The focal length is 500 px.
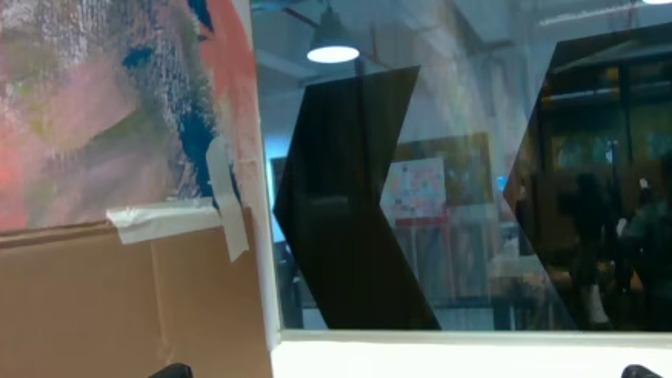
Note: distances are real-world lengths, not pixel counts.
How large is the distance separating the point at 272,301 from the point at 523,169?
487 millimetres

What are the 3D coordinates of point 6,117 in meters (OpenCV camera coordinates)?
(-0.329, -0.071, 0.552)

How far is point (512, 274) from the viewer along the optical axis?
727mm

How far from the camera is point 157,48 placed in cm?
73.4

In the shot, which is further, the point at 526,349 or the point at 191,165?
the point at 191,165

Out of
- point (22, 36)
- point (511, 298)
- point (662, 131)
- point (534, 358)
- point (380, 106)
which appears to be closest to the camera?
point (22, 36)

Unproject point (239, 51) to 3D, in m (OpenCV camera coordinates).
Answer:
(-0.160, -0.232, 0.887)

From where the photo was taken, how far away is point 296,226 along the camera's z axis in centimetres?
90.2

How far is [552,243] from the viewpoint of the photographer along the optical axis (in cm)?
70.0

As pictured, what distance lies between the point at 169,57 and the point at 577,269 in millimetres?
660

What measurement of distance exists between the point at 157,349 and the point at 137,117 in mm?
304

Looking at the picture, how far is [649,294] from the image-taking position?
0.640 m

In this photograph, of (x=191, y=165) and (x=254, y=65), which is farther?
(x=254, y=65)

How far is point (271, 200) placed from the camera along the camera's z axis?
3.015 feet

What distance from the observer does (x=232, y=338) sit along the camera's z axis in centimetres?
80.4

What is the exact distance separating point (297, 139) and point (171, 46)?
0.805 feet

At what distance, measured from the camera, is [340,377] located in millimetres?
830

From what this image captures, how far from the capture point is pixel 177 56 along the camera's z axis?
0.764 metres

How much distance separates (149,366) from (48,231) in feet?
0.703

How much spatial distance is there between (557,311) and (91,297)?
616 millimetres

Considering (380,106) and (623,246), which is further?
(380,106)

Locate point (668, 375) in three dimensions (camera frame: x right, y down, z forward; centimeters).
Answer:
(43.7, 24.6, 59.3)

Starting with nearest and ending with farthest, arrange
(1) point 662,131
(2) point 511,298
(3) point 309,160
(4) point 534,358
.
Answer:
(1) point 662,131 → (4) point 534,358 → (2) point 511,298 → (3) point 309,160
